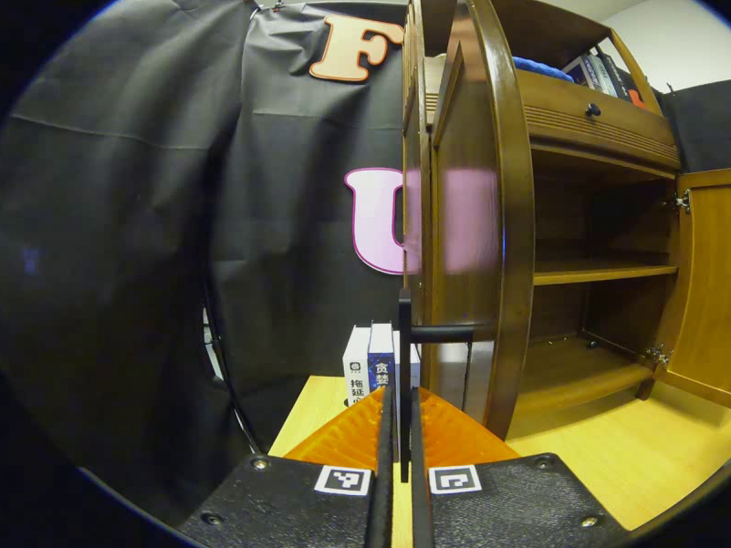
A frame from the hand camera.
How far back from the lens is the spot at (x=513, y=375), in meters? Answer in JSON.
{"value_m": 0.107}

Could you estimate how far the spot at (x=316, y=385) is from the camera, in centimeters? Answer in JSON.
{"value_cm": 71.5}

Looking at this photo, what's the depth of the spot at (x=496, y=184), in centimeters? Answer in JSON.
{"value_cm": 10.2}

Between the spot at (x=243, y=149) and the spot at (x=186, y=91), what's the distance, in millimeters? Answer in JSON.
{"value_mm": 196}

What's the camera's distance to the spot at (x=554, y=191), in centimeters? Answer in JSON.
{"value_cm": 61.5}

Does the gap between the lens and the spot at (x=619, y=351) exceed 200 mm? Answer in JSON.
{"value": true}

